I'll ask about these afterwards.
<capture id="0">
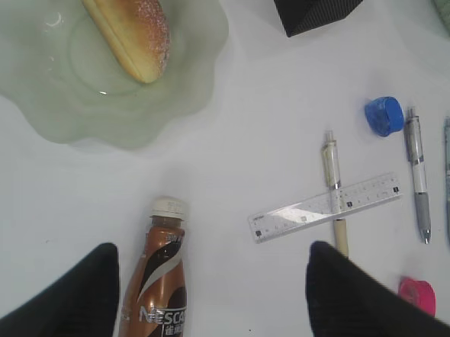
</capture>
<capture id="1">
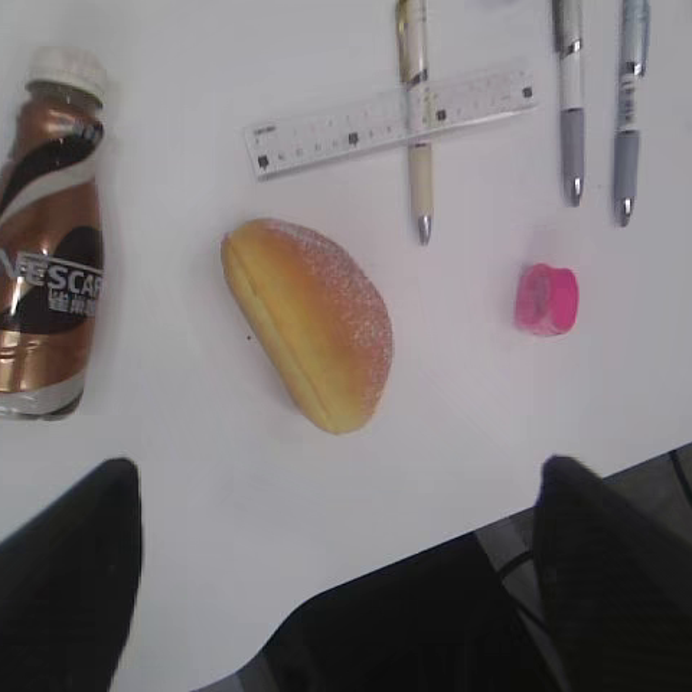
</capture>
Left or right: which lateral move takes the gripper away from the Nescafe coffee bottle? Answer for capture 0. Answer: right
